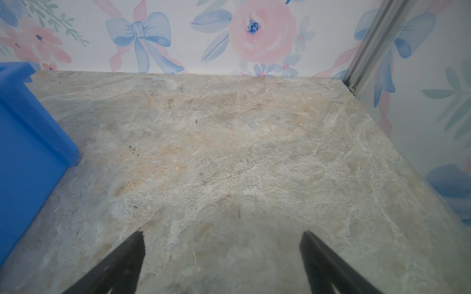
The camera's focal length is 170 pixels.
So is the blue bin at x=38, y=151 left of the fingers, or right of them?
left
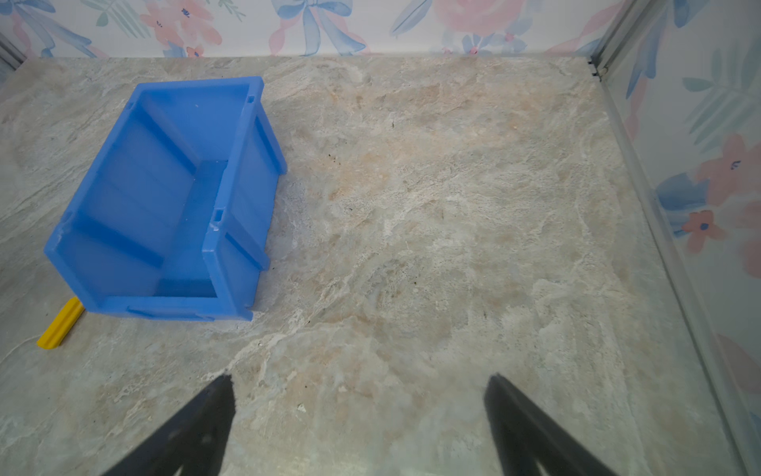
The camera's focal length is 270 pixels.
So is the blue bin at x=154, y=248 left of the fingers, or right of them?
left
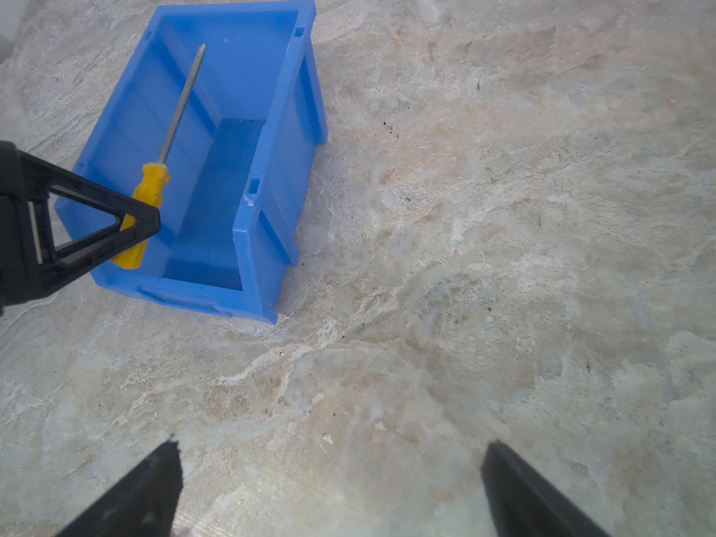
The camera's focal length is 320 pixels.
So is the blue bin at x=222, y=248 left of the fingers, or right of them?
left
